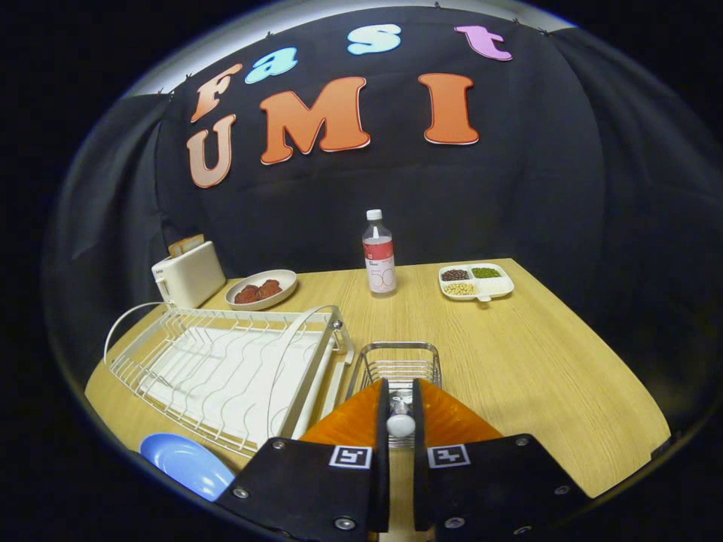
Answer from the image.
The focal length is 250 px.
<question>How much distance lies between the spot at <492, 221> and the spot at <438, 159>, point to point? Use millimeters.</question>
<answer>I get 247mm.</answer>
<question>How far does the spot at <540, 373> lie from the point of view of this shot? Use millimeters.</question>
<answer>The depth is 218mm.</answer>
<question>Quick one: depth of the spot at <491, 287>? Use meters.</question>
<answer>Estimated at 0.429m.</answer>
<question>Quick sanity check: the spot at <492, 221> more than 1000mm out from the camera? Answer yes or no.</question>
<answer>no</answer>
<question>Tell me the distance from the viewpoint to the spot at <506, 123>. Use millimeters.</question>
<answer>Close to 472mm.</answer>
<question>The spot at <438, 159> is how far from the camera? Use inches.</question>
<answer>It's about 22.3in away.</answer>
